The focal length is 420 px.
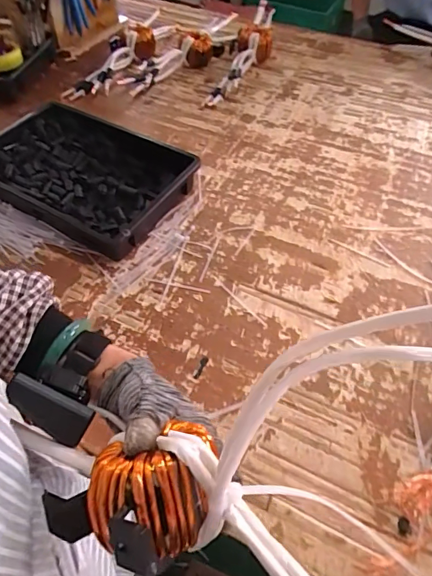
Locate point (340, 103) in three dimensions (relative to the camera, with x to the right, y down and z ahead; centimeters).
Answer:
(28.9, -43.0, 98.2)

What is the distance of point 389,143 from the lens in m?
0.889

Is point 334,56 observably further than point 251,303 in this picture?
Yes

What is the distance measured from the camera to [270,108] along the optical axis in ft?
3.248

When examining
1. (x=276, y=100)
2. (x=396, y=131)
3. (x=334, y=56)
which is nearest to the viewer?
(x=396, y=131)

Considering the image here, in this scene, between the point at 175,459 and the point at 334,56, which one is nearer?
the point at 175,459

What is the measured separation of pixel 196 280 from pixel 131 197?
212 millimetres

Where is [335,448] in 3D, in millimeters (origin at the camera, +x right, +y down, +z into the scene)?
(142, 192, 512)

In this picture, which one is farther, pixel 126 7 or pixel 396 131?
pixel 126 7

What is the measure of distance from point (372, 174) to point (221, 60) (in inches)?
22.19

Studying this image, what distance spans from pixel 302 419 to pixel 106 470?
0.323m

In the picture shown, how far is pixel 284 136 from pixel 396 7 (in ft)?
2.789

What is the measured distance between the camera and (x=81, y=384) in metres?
0.339

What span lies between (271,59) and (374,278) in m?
0.780

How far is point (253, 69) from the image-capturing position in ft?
3.677

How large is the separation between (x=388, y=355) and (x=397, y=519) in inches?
13.70

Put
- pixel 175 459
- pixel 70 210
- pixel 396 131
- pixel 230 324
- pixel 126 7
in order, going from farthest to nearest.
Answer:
pixel 126 7
pixel 396 131
pixel 70 210
pixel 230 324
pixel 175 459

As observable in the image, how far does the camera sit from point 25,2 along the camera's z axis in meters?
1.031

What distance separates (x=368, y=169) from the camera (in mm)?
832

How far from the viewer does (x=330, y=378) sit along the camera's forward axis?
22.22 inches

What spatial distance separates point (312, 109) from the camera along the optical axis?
0.976 meters

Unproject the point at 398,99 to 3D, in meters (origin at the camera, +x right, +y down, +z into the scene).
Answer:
(0.426, -0.440, 0.987)

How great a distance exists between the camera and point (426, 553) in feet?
1.468
